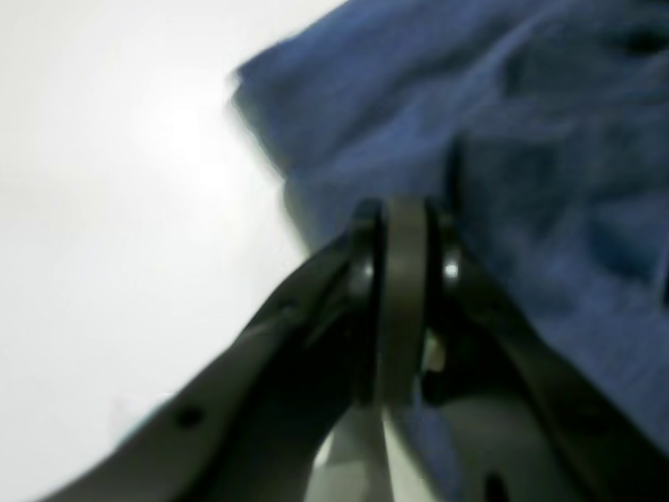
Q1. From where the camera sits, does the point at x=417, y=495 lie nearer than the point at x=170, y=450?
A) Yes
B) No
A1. B)

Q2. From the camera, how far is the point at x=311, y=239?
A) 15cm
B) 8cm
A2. A)

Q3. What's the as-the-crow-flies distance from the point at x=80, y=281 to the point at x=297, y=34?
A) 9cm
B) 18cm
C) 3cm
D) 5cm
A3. A)

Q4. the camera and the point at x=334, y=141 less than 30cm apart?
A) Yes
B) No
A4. A)

